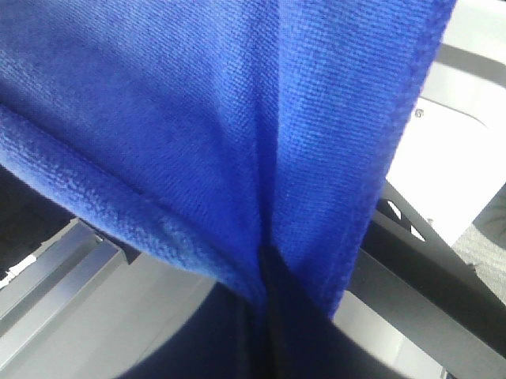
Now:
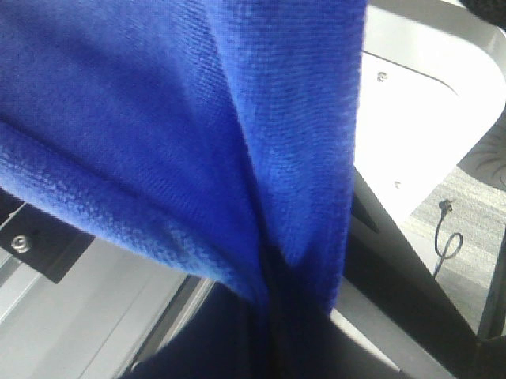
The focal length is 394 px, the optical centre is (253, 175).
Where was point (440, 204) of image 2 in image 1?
hidden
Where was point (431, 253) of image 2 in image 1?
hidden
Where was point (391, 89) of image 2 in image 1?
[429, 125]
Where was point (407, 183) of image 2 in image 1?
[441, 221]
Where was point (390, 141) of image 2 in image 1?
[426, 177]
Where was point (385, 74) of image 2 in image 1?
[422, 111]
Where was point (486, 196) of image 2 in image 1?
out of view
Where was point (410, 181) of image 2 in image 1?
[444, 219]
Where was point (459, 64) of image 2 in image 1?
[491, 104]
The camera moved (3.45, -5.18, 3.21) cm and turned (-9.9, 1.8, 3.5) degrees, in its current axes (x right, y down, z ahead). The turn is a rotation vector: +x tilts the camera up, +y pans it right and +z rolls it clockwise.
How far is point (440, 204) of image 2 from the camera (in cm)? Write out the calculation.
Match in image 1: hidden, so can't triangulate
Estimated depth ≈ 136.1 cm
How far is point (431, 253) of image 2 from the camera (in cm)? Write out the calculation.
Match in image 1: hidden, so can't triangulate
Estimated depth ≈ 152.9 cm
